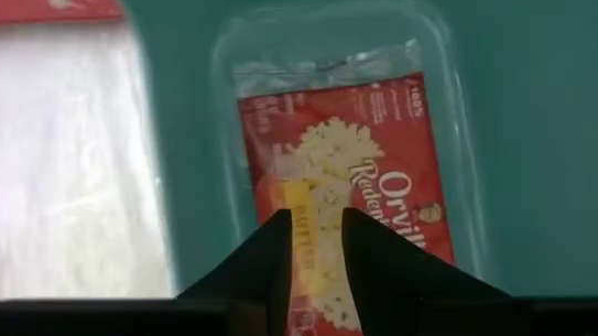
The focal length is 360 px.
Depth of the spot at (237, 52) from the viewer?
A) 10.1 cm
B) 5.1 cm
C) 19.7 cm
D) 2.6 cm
C
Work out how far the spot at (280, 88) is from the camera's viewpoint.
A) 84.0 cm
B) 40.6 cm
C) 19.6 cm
C
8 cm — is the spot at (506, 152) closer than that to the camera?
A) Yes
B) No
B
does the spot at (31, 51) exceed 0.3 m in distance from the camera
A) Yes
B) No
B
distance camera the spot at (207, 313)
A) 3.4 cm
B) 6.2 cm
A
